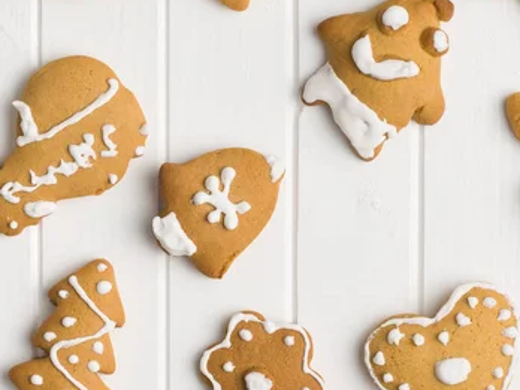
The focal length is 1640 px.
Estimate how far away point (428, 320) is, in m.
0.651
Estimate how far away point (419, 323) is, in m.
0.650
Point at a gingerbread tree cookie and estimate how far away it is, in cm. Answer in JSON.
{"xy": [75, 348], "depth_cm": 65.1}
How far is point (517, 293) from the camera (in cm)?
65.9
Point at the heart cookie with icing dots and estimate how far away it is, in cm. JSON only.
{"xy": [449, 357], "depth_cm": 64.7}
